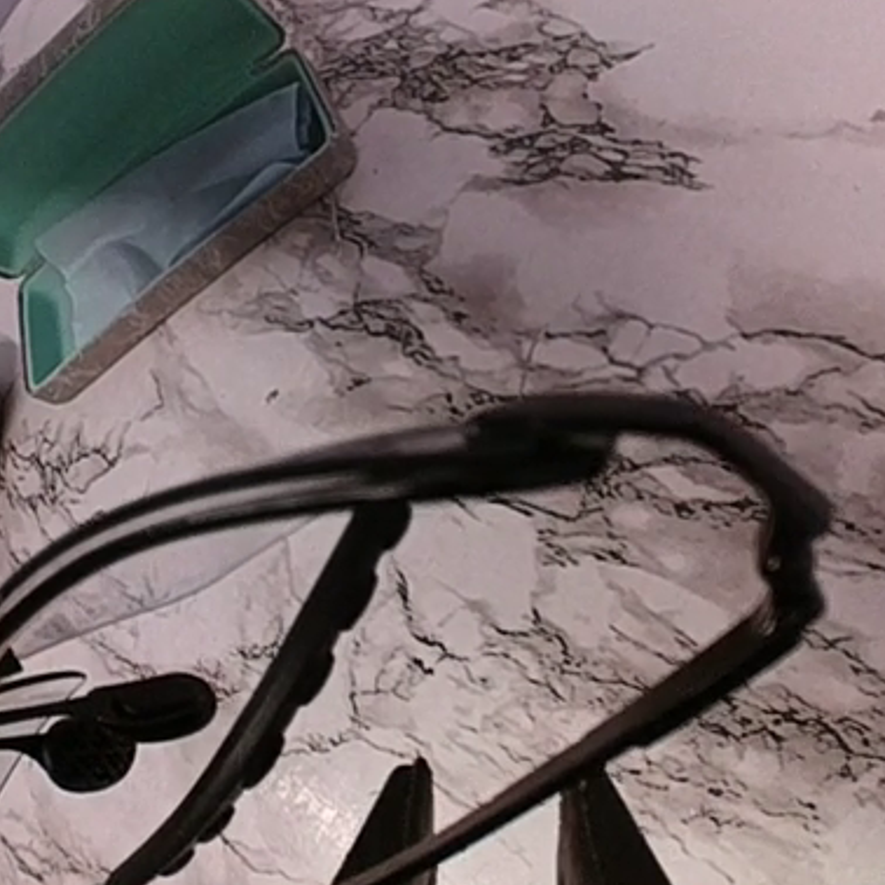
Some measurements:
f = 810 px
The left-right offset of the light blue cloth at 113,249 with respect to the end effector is 146 mm left.
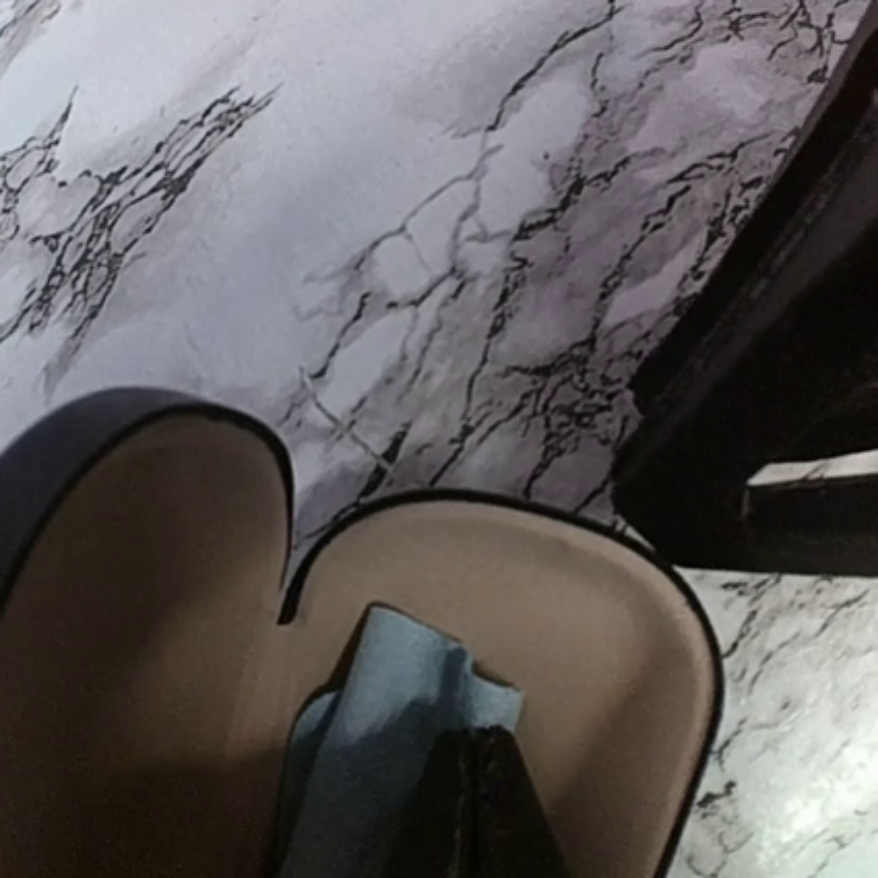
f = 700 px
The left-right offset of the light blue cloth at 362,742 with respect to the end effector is 16 mm left.
